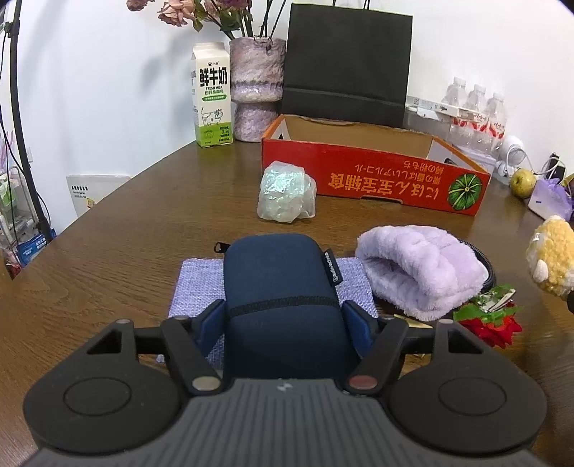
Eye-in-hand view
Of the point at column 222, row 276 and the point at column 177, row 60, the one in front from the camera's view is the point at column 222, row 276.
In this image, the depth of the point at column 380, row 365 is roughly 3 inches.
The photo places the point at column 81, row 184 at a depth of 34 inches.
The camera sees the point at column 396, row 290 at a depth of 7 inches.
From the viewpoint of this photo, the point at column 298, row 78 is 19 inches away.
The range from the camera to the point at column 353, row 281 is 8 inches.
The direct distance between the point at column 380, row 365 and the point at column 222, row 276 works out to 6 inches.
